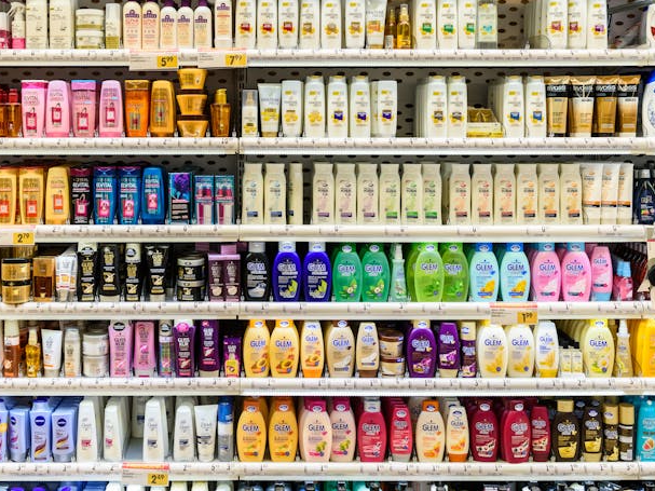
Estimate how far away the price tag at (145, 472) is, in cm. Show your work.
Endpoints: (121, 473), (169, 475)
Physical span ≈ 22.8 cm
Span in the image = √((169 - 121)² + (475 - 473)²) = 48 px
Focal length ≈ 690 px
Distance from the camera = focal length × physical span / span in the image = 690 × 22.8 / 48 = 327.8 cm
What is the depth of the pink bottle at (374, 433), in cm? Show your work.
Endpoints: (372, 397), (371, 462)
Physical span ≈ 31.1 cm
Span in the image = √((372 - 371)² + (462 - 397)²) = 65 px
Distance from the camera = focal length × physical span / span in the image = 690 × 31.1 / 65 = 330.1 cm
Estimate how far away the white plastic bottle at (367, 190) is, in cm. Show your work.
Endpoints: (367, 163), (367, 223)
Physical span ≈ 29.1 cm
Span in the image = 223 - 163 = 60 px
Distance from the camera = focal length × physical span / span in the image = 690 × 29.1 / 60 = 334.6 cm
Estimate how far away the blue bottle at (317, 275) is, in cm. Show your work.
Endpoints: (317, 242), (317, 302)
Physical span ≈ 28.7 cm
Span in the image = 302 - 242 = 60 px
Distance from the camera = focal length × physical span / span in the image = 690 × 28.7 / 60 = 330.1 cm
